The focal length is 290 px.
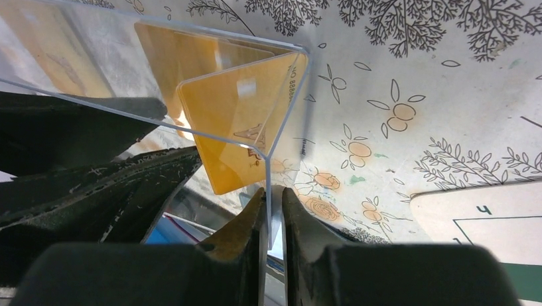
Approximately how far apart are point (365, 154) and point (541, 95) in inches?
3.01

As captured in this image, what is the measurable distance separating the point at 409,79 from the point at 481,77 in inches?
0.94

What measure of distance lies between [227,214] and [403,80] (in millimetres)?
292

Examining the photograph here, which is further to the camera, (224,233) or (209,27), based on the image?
(209,27)

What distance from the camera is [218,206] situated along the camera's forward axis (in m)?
0.362

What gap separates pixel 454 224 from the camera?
154 mm

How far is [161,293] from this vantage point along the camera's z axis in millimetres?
31

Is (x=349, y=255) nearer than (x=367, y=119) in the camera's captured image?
Yes

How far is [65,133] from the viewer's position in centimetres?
14.3

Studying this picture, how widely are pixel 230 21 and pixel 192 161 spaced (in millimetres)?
72

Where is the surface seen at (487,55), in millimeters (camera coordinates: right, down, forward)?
(72, -32, 93)

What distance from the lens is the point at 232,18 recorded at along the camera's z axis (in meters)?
0.142

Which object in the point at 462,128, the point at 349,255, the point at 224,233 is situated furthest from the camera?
the point at 462,128

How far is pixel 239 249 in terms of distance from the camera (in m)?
0.072

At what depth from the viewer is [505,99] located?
99 millimetres

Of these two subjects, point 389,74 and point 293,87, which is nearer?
point 389,74

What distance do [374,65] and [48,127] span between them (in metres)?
0.150

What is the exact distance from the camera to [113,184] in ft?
0.381

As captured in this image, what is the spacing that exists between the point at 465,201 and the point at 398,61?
0.081m

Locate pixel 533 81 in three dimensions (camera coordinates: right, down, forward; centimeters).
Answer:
(8.5, -2.3, 9.1)

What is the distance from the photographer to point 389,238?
202 millimetres

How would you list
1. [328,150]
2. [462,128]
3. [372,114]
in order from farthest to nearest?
[328,150] → [372,114] → [462,128]

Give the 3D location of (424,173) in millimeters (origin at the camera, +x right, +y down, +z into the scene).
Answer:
(77, 10, 142)
